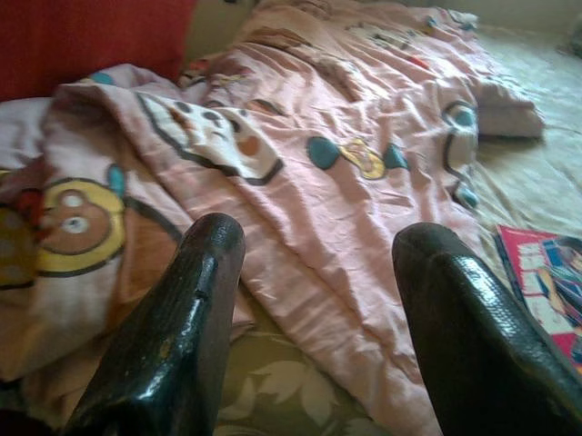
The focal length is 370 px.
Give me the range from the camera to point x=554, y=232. Roughly 0.479 meters
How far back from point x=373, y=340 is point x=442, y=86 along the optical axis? Roughly 0.233 meters
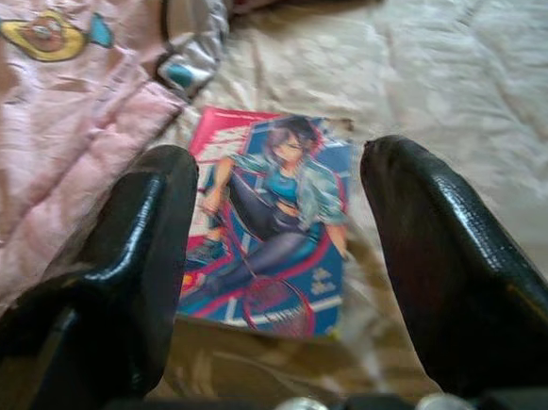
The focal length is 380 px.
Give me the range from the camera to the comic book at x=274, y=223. Roughly 0.298 meters
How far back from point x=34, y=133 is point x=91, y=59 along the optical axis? Roughly 0.052 meters
